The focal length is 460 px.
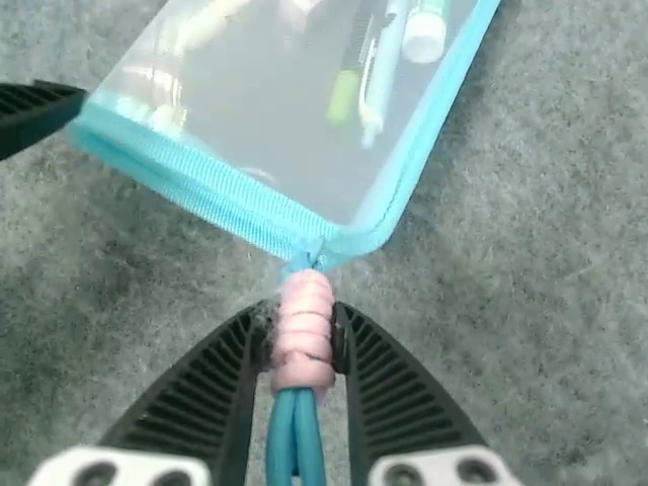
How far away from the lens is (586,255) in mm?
244

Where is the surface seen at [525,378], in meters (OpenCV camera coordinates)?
(0.099, 0.069, 0.235)

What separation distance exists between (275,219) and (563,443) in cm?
18.8

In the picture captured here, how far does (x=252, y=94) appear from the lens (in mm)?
239

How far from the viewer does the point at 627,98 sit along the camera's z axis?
256mm

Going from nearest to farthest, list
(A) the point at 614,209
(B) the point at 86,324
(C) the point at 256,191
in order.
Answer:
1. (C) the point at 256,191
2. (B) the point at 86,324
3. (A) the point at 614,209

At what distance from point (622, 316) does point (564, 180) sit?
7.8cm

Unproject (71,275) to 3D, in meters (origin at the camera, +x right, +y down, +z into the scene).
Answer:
(-0.128, 0.016, 0.223)

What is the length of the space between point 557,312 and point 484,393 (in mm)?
57

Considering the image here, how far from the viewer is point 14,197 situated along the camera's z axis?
0.225 metres

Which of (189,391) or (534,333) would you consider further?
(534,333)

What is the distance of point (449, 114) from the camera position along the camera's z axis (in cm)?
24.6

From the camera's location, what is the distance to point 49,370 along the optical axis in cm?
21.9

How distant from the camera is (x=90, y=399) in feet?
0.719

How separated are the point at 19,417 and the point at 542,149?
11.67 inches

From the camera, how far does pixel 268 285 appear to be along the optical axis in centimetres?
22.9

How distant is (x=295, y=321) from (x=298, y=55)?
16.9 centimetres

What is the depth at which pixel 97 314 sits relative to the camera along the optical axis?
0.222 m

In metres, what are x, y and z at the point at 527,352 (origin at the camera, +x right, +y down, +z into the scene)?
(0.100, 0.056, 0.237)

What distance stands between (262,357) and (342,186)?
13.3 cm

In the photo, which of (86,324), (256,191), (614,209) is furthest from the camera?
(614,209)

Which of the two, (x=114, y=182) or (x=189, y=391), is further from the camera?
(x=114, y=182)

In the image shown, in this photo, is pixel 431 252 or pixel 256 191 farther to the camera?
pixel 431 252
